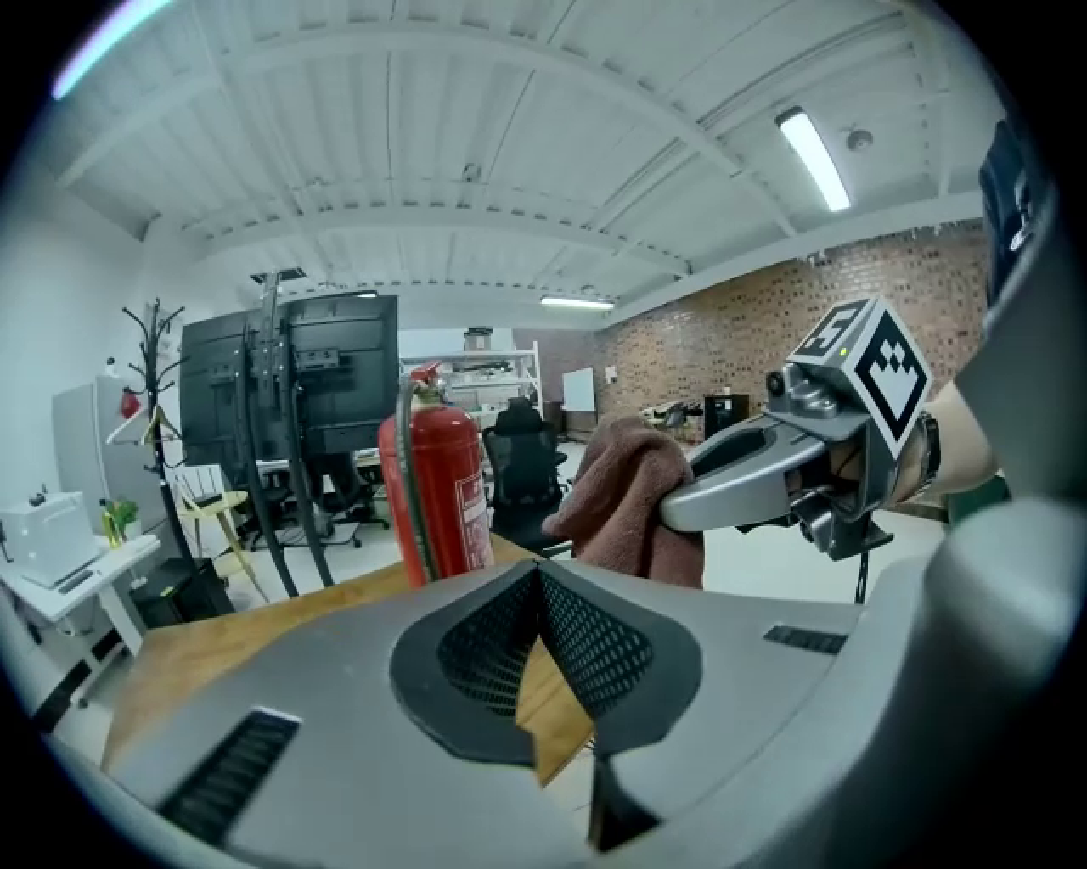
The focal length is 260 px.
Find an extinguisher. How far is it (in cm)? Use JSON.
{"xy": [445, 491], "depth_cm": 27.4}
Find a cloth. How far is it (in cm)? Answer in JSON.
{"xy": [627, 491], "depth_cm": 15.4}
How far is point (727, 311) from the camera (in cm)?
258.5
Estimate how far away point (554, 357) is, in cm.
496.3
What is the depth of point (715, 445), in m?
0.177
